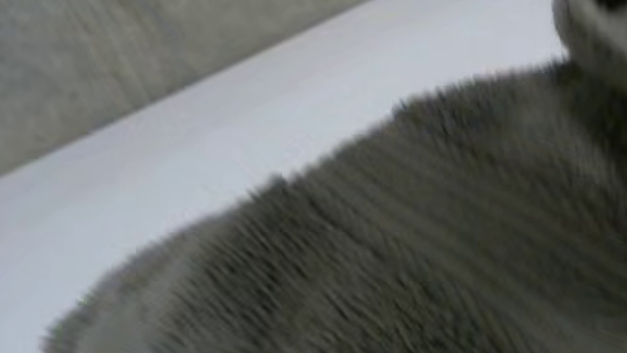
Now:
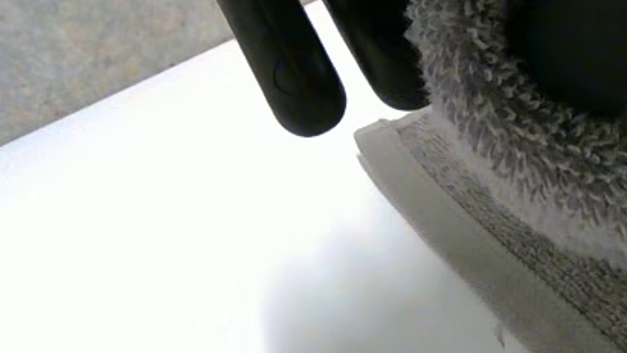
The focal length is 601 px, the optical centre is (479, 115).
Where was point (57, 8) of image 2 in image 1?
out of view
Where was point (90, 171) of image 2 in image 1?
out of view
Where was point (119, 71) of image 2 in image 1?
out of view
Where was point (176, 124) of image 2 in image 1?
out of view
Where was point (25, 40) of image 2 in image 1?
out of view
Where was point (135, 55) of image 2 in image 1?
out of view
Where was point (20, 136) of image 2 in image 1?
out of view
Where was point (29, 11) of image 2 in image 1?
out of view
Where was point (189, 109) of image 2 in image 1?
out of view
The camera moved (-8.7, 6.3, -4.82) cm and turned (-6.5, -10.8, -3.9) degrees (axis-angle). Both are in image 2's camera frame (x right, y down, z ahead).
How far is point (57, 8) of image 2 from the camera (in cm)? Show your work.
In image 1: out of view, so can't triangulate
Depth by eye ≈ 53.0 cm
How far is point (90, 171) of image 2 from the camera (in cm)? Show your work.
In image 1: out of view, so can't triangulate
Depth by eye ≈ 43.8 cm
